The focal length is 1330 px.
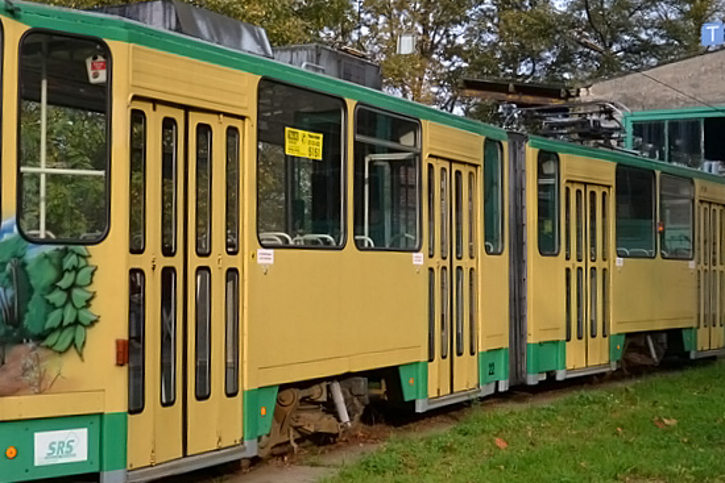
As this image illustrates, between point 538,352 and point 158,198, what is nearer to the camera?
point 158,198

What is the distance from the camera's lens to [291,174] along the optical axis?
998cm

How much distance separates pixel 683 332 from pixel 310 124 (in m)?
11.5

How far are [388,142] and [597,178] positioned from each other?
18.7 ft

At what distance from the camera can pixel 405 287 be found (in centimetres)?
1186

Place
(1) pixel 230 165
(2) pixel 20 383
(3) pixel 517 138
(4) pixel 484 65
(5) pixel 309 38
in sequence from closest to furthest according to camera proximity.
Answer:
(2) pixel 20 383 < (1) pixel 230 165 < (3) pixel 517 138 < (5) pixel 309 38 < (4) pixel 484 65

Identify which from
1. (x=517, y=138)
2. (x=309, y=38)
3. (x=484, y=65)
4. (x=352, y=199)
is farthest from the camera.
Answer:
(x=484, y=65)

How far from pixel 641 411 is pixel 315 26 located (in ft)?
37.6

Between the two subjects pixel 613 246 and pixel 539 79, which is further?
pixel 539 79

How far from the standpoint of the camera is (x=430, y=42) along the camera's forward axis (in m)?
40.7

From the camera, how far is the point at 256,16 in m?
18.0

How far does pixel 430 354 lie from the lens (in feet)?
41.3

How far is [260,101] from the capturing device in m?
9.52

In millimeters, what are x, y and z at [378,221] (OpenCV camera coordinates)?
(136, -170, 11355)

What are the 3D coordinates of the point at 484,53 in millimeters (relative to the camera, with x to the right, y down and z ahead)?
(3901, -6067, 43030)

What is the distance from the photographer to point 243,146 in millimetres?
9243

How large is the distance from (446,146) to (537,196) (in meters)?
2.62

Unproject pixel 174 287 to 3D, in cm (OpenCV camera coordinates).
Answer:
(-120, 29, 845)

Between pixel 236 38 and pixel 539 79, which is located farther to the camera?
pixel 539 79

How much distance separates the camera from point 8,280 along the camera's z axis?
23.7 feet

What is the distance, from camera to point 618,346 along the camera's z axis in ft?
57.5

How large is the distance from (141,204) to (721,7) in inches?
1664

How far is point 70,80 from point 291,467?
3845 millimetres
